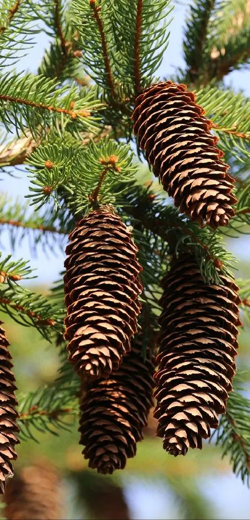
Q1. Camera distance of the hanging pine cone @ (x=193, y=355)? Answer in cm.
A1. 60.9

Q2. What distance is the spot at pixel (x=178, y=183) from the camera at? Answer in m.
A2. 0.600

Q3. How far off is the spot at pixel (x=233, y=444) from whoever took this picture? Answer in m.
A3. 0.705

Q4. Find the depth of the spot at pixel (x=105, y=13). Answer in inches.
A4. 25.2

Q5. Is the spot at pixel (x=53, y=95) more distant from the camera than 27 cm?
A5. Yes.

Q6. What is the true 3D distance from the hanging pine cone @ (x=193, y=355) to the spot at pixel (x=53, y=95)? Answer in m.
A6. 0.197

